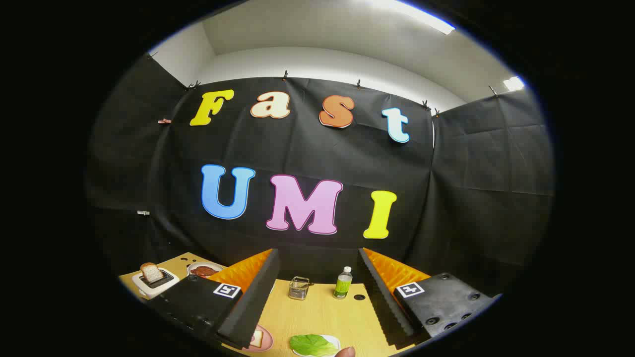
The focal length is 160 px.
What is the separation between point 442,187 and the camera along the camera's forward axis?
843 millimetres

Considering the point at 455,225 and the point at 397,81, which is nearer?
the point at 455,225

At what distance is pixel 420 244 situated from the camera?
82.6 cm

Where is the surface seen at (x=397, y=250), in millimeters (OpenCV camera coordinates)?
(461, 458, 837)

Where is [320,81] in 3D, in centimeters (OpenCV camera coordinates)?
(-0.7, -85.9, 94.6)

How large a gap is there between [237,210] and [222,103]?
85.3 centimetres

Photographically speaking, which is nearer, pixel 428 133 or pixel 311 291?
pixel 311 291

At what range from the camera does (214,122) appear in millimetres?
810

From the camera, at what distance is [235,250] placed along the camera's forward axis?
2.415 feet

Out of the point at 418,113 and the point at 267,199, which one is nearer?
the point at 267,199

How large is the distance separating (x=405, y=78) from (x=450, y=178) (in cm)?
123.3

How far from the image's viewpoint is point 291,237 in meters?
0.776

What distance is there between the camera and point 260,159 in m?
0.813

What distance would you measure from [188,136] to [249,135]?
19.55 inches

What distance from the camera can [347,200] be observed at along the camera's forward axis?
834 millimetres

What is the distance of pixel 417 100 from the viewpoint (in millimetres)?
1094

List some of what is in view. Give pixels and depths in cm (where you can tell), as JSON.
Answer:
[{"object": "pink plate", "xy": [265, 340]}, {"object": "small wire holder", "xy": [299, 288]}, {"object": "brown patty", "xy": [203, 270], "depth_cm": 54.1}, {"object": "green bottle", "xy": [343, 283], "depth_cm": 54.6}, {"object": "small white tray", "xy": [333, 340]}, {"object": "light wood tabletop", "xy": [322, 315]}]

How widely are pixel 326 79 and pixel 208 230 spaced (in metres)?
1.434
